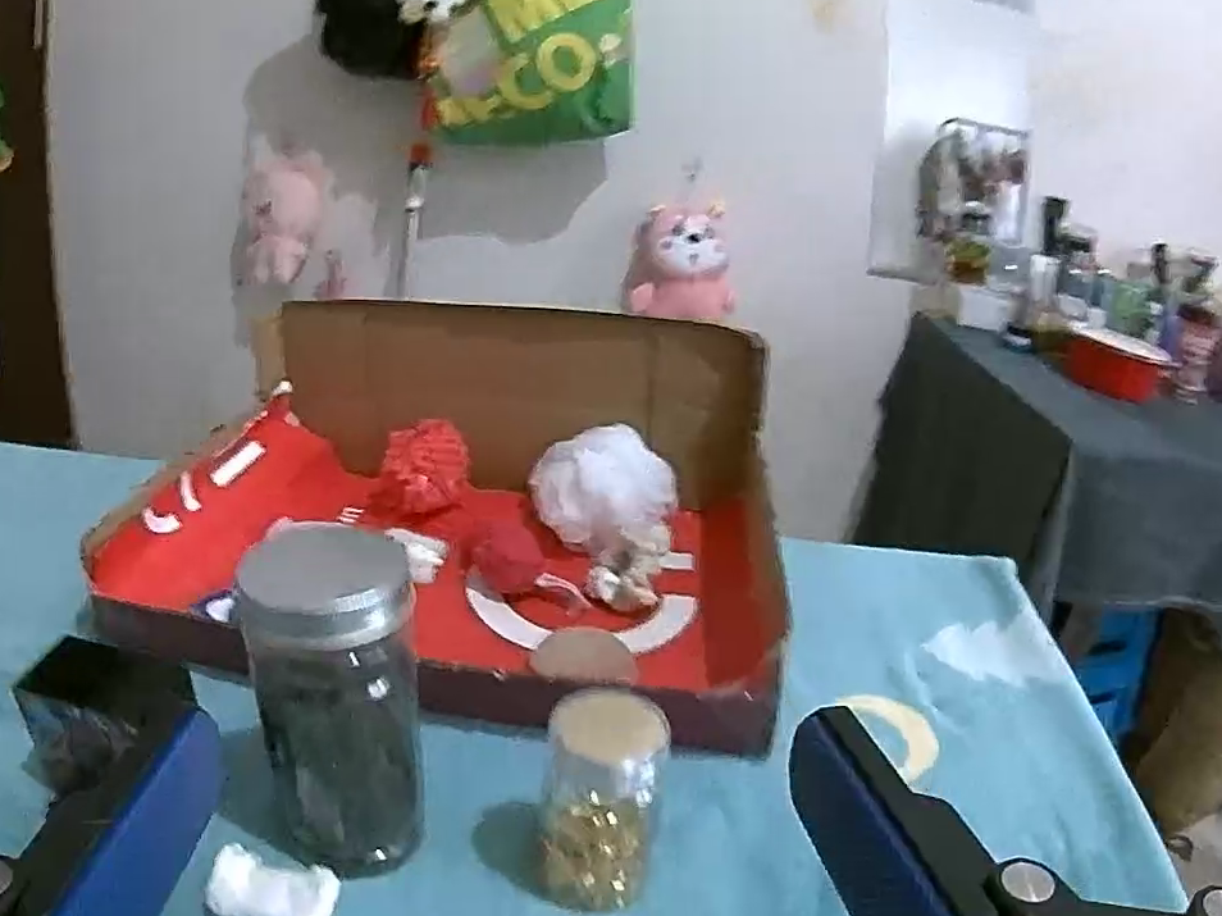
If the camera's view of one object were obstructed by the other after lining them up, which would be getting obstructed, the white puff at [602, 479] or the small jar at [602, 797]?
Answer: The white puff.
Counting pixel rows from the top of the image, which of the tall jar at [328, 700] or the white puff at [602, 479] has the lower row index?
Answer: The white puff.
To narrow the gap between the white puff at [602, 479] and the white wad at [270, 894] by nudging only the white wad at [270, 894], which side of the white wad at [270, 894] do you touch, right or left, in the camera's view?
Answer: Left.
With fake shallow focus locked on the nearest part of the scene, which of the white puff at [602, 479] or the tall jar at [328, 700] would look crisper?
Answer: The tall jar.
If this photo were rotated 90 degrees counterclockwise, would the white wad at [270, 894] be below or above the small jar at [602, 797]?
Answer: Below.
